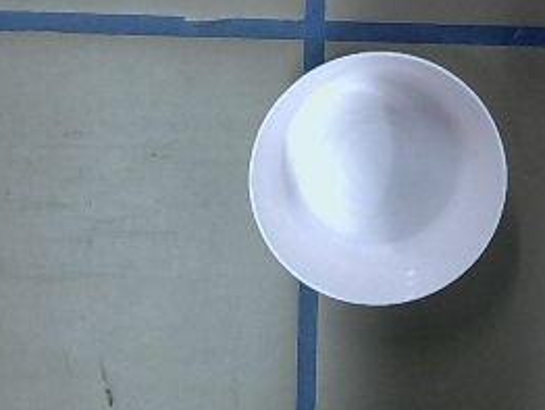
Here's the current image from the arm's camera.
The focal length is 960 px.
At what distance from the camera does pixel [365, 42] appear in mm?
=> approx. 473 mm
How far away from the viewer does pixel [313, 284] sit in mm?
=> approx. 463 mm
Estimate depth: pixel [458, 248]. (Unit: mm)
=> approx. 466 mm
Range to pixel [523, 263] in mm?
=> approx. 494 mm
